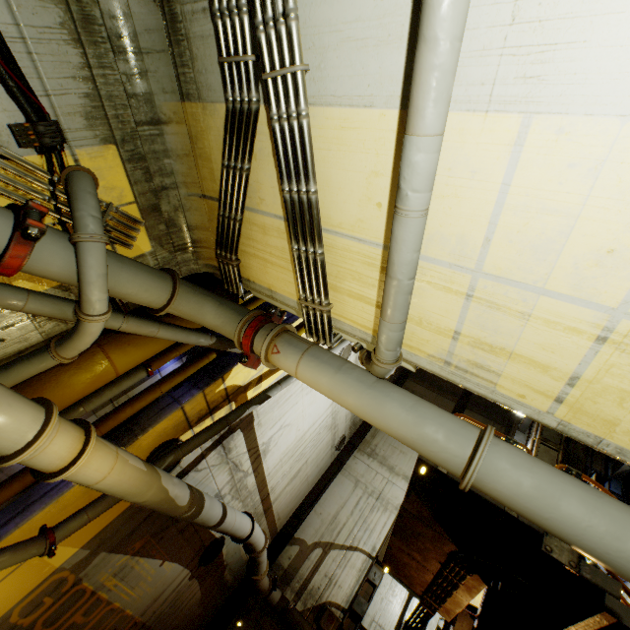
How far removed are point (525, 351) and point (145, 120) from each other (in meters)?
4.66

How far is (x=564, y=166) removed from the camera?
1.84m

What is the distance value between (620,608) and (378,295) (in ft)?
17.1

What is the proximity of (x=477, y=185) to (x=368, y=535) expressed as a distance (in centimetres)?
1407

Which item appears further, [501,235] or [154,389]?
[154,389]

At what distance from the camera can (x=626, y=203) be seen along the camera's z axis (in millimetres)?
1751

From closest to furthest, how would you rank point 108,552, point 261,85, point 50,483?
point 261,85, point 50,483, point 108,552

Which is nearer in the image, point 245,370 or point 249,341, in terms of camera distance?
point 249,341

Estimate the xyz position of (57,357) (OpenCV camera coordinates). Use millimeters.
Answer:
(-2820, 469, 3451)

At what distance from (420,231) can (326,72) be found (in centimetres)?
143

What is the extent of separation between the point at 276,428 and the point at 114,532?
4.28 metres

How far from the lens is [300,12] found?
2.33 m

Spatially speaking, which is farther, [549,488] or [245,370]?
[245,370]

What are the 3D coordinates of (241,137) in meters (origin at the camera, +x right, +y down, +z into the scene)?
(-0.73, -1.77, 3.14)

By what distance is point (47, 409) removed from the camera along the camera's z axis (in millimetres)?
3080

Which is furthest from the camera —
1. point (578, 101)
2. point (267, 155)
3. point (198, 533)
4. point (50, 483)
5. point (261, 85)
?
point (198, 533)

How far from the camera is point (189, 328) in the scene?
16.4 feet

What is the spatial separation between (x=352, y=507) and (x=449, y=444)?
12.5 meters

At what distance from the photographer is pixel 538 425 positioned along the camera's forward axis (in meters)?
8.74

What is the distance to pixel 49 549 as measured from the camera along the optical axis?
14.0ft

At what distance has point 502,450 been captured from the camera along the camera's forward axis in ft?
8.99

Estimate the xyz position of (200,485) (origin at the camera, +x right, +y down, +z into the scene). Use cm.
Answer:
(-263, 392, 723)

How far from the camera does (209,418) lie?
21.7 ft
